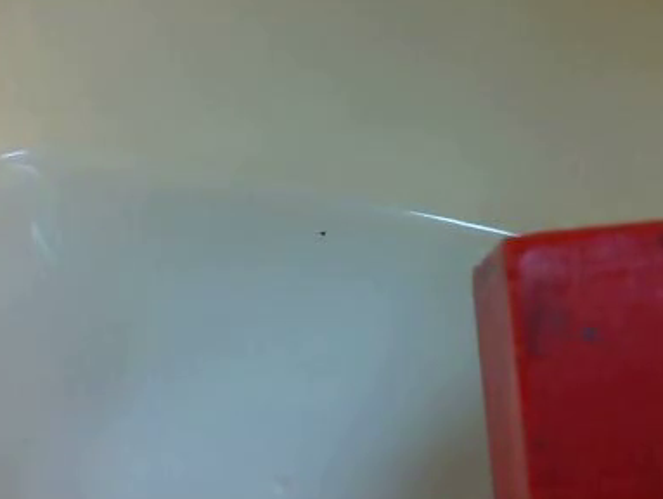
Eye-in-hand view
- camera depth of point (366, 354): 32.4 cm
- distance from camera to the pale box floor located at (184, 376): 31.9 cm
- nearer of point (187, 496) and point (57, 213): Point (187, 496)
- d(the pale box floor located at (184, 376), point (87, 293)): 4.5 cm
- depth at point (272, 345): 32.6 cm
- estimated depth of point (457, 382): 31.7 cm
